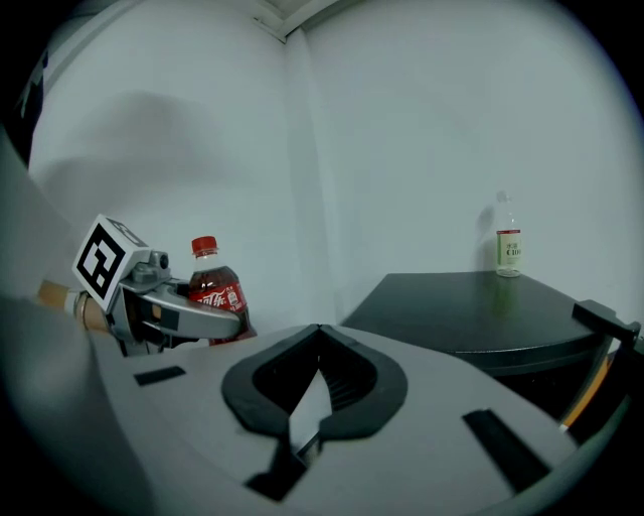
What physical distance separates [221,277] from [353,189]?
0.466 metres

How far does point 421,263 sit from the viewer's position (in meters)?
0.399

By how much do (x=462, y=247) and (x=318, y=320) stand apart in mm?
532

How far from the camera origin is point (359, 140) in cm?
44.3

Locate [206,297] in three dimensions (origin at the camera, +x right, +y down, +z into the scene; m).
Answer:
(-0.113, 0.042, 0.124)

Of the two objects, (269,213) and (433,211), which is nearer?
(433,211)

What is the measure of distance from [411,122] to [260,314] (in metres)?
0.762

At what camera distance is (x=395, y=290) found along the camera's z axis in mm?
298

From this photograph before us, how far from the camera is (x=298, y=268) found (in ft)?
1.886

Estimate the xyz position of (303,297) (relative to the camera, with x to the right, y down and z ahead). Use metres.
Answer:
(-0.077, 0.172, 0.585)

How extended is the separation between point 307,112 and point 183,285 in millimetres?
722

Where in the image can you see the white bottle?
(507, 242)

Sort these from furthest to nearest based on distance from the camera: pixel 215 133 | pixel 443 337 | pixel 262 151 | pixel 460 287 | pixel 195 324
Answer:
pixel 262 151 > pixel 215 133 > pixel 460 287 > pixel 443 337 > pixel 195 324

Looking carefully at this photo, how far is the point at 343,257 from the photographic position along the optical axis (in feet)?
1.750

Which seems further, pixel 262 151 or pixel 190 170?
pixel 262 151

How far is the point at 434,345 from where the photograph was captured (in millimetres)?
118

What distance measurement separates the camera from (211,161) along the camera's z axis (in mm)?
320

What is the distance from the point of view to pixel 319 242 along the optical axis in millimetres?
521
